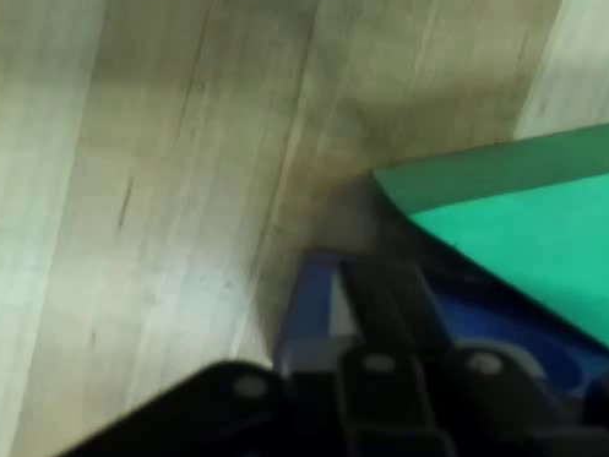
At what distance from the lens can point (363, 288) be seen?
156mm

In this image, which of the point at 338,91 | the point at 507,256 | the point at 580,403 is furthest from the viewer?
the point at 338,91

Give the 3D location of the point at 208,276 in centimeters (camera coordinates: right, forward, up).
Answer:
(-2.5, 23.1, -1.2)

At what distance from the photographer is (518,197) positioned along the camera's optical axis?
19.4 cm

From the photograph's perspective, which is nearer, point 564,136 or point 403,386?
point 403,386

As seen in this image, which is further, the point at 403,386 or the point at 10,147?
the point at 10,147

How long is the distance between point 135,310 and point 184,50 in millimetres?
68

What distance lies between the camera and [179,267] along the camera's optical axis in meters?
0.229

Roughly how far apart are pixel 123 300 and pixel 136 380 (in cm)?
2.3

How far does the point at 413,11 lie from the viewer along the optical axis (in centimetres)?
21.7

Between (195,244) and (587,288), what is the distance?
0.093 metres

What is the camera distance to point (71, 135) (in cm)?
21.5

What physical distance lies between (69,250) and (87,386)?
39 mm

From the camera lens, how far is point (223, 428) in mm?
109

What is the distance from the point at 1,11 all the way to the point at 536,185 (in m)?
0.126

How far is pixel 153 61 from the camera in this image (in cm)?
21.2

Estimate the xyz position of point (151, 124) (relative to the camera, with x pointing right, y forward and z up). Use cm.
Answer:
(-3.8, 21.7, 2.5)

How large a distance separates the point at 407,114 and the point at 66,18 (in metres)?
0.086

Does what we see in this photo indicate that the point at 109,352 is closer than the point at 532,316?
No

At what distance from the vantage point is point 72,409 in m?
0.238

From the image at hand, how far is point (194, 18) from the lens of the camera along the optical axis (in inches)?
8.28

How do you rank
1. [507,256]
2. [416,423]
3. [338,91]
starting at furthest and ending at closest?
[338,91] → [507,256] → [416,423]

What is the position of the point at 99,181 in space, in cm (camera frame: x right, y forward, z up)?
(-5.1, 21.9, 1.2)
